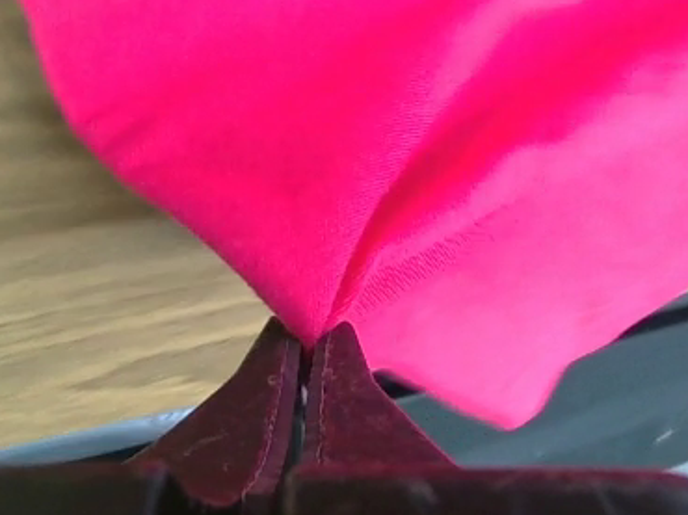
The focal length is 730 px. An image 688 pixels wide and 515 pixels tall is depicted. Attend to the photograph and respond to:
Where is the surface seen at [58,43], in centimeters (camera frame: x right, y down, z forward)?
(-5.0, -3.8, 12.7)

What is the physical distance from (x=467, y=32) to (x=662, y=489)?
14.8cm

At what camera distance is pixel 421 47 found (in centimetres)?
16.2

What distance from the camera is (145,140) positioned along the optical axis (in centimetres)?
14.4

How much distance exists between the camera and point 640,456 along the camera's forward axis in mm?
382

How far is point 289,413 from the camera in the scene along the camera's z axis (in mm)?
99

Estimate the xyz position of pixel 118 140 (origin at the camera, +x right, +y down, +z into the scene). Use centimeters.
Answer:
(-4.4, -2.3, 14.2)

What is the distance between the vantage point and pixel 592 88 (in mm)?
187

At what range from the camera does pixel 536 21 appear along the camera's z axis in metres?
0.180

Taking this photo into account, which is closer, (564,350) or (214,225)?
(214,225)

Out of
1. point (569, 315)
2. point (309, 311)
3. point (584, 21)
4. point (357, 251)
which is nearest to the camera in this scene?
point (309, 311)

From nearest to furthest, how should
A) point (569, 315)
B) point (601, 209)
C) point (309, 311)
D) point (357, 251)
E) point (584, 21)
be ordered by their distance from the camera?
point (309, 311)
point (357, 251)
point (584, 21)
point (601, 209)
point (569, 315)

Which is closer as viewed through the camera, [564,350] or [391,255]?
[391,255]

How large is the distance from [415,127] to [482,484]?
14.3 cm

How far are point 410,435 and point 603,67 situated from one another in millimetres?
139

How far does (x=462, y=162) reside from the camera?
0.588 feet

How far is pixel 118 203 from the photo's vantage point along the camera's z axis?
16.0cm

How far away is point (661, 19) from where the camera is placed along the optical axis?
19.5cm

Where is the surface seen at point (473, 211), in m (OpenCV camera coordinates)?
(0.033, -0.012, 0.188)

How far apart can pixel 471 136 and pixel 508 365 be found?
10.4cm

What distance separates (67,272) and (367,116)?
0.250ft

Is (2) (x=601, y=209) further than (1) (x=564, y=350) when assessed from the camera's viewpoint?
No

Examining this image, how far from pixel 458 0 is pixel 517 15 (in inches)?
0.74
